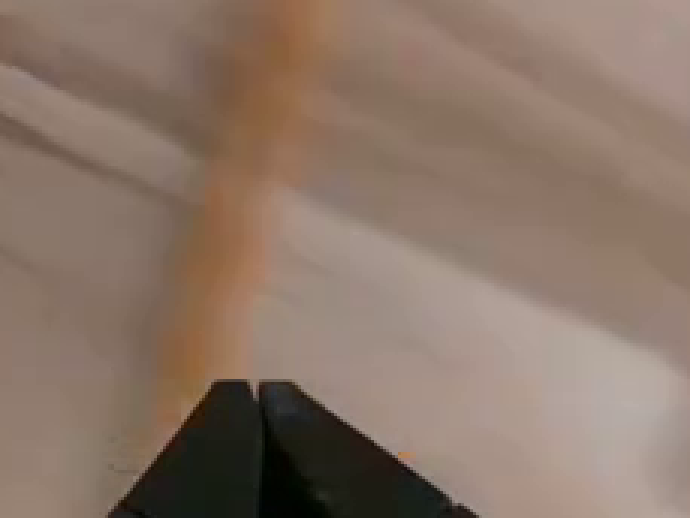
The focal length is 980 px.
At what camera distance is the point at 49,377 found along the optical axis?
192mm

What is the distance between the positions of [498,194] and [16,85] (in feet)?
0.363

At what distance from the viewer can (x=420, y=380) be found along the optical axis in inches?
9.04

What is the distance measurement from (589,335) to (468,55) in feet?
0.245

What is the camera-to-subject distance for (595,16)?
0.235m

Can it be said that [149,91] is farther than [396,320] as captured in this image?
No

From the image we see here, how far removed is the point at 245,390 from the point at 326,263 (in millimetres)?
112

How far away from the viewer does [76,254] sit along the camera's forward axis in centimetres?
19.1

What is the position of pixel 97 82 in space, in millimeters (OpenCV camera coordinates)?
(-49, -35, 188)

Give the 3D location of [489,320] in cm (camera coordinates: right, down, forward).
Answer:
(3.2, 1.4, 23.5)

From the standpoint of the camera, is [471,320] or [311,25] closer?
[311,25]

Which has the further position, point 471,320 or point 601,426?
point 601,426

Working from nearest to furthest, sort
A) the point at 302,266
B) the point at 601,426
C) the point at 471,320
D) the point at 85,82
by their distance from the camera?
1. the point at 85,82
2. the point at 302,266
3. the point at 471,320
4. the point at 601,426

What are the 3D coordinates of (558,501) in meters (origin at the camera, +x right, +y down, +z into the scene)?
(0.051, 0.059, 0.251)

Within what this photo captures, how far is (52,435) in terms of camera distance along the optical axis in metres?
0.194

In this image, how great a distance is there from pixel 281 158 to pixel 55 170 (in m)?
0.048

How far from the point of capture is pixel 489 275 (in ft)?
0.765

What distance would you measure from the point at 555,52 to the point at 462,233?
0.046m

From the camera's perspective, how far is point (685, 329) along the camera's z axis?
260mm

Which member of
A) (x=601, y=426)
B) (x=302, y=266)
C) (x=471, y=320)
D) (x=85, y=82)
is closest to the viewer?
(x=85, y=82)

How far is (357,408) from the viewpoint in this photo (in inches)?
8.80

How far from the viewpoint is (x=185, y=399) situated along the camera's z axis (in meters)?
0.206
